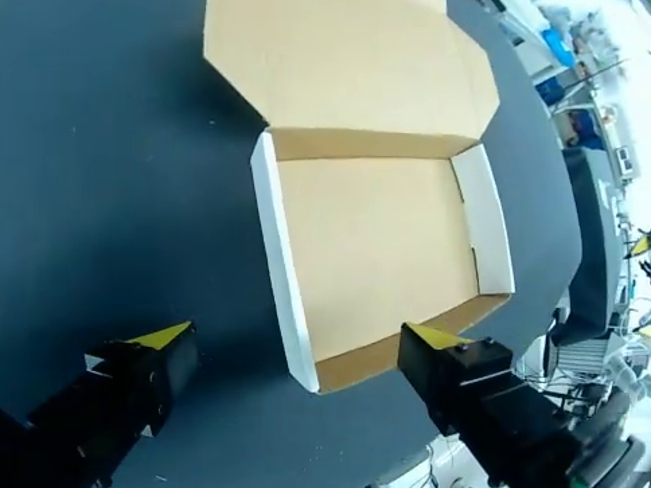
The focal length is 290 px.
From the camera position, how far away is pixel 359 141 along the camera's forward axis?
7.11 inches

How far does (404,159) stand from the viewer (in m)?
0.226

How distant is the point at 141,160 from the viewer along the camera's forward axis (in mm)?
145

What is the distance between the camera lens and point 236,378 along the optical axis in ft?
0.512

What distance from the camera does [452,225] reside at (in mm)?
242

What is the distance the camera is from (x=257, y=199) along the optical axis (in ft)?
0.565

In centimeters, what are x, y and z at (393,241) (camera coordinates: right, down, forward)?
(5.2, -0.2, 21.3)

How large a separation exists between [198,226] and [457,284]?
8.62 inches

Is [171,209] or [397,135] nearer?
[171,209]

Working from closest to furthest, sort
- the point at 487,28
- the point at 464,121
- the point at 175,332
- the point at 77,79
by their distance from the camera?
1. the point at 175,332
2. the point at 77,79
3. the point at 464,121
4. the point at 487,28

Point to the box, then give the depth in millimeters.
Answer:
(379,246), 207 millimeters

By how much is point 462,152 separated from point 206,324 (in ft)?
0.843

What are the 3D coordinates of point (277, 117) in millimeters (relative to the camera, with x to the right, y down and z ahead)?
(-25, -69, 141)

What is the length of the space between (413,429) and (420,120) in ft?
0.847

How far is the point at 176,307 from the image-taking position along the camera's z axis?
147 millimetres

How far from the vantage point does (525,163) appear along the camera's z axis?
341 mm

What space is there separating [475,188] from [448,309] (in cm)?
11.3

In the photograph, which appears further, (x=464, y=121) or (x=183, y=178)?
(x=464, y=121)
